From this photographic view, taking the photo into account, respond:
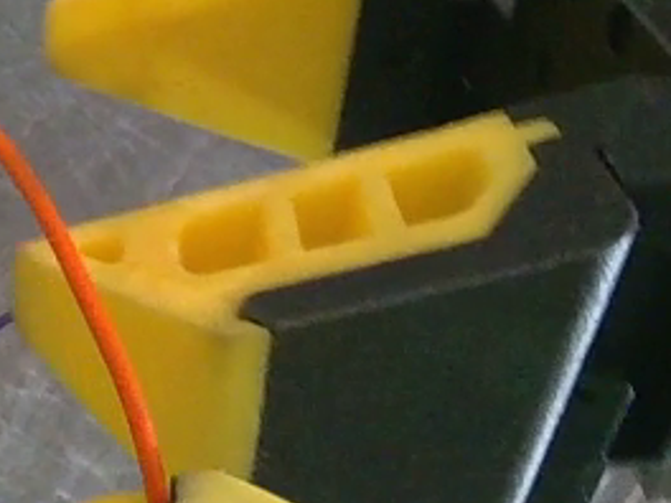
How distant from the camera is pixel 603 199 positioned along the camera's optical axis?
0.345 feet

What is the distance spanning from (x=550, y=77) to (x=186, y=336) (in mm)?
81

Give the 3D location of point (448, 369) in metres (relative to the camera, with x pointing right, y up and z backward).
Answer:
(0.011, -0.012, -0.106)

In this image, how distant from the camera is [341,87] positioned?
0.190 meters

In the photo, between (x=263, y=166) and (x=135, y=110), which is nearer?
(x=135, y=110)

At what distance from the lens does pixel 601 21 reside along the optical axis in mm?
142

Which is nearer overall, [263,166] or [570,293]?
[570,293]

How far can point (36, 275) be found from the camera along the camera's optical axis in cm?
11.5

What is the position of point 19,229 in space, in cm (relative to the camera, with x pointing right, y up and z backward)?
(-11.5, 0.7, -35.3)

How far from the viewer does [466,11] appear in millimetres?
186

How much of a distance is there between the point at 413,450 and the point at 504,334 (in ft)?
0.060

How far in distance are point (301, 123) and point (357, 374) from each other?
0.096 meters

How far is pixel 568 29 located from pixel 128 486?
247mm

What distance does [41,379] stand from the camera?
33.7 cm

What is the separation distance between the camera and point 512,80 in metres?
0.173

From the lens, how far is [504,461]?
11.7 cm

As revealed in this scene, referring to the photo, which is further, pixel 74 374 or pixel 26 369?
pixel 26 369
